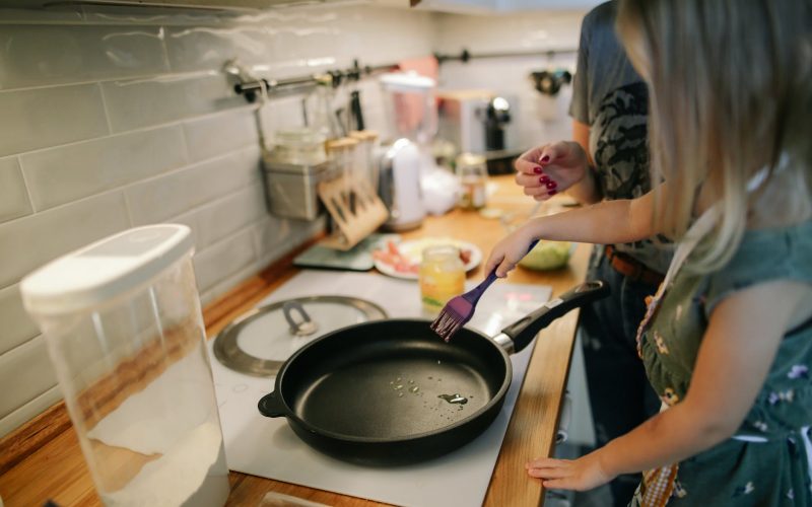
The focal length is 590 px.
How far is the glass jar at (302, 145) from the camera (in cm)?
135.1
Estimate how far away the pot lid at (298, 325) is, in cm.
113.3
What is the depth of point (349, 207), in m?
1.50
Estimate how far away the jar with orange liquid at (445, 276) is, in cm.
117.3
